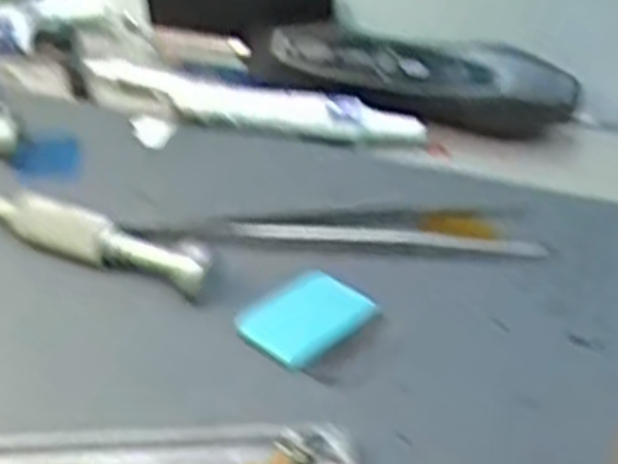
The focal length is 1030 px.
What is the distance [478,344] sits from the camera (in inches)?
12.80

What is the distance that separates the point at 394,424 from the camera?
29.2cm

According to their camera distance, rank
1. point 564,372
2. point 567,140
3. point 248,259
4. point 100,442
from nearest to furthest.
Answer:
1. point 100,442
2. point 564,372
3. point 248,259
4. point 567,140

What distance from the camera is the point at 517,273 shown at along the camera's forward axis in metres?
0.35

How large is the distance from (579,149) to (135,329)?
0.752 ft

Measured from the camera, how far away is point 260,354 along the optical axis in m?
0.31

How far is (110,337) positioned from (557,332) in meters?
0.14

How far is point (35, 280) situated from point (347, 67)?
0.16 meters

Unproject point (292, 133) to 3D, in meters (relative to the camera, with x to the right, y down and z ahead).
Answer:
(-0.007, -0.041, 0.431)

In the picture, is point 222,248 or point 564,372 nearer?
point 564,372

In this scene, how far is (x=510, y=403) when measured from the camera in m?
0.30

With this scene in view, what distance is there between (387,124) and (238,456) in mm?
191

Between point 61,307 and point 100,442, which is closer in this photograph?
point 100,442

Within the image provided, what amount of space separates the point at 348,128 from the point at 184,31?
0.375ft

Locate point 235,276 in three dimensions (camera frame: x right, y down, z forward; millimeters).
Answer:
(-24, 15, 342)

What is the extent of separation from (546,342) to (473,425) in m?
0.05

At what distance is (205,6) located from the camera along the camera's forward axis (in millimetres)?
482

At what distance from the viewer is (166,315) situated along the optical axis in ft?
1.08

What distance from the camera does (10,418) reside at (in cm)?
30.5

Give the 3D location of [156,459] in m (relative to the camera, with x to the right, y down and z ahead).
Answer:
(-0.040, 0.060, 0.275)

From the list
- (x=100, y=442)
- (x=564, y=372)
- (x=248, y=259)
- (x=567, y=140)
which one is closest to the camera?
(x=100, y=442)

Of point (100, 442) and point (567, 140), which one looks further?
point (567, 140)

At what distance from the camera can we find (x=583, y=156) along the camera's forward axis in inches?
18.06
